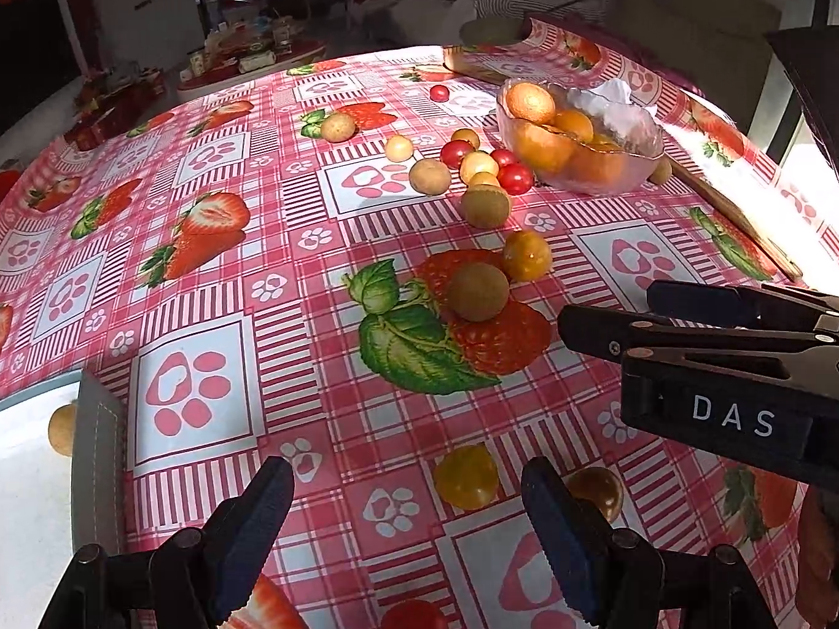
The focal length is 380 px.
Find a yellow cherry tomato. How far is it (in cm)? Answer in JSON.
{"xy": [465, 478], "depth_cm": 11.5}
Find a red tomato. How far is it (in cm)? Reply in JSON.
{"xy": [414, 625], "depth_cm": 9.4}
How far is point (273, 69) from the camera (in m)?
1.139
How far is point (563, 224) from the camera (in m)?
0.202
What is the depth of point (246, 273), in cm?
19.1
